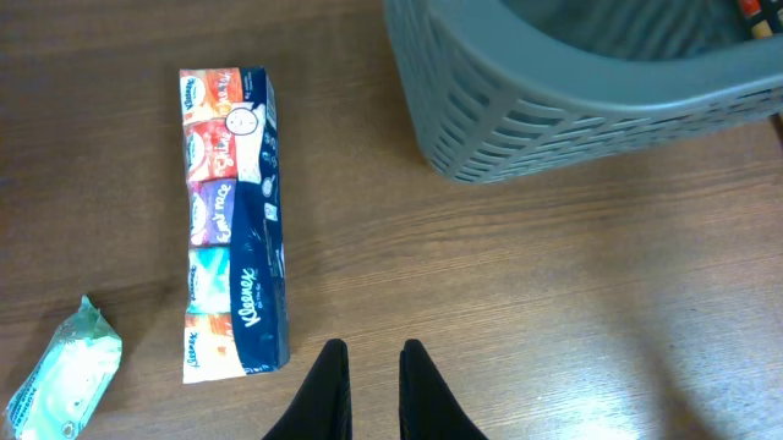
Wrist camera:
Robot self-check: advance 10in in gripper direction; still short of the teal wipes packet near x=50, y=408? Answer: No
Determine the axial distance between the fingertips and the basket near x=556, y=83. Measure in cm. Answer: 5.2cm
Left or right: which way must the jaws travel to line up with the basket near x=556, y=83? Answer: Right
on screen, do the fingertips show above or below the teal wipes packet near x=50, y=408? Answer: Above
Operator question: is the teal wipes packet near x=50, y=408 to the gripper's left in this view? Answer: Yes
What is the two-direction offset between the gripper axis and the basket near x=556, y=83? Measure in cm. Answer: Right by 4.9cm, up by 5.7cm
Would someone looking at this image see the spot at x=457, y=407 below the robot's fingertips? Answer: Yes
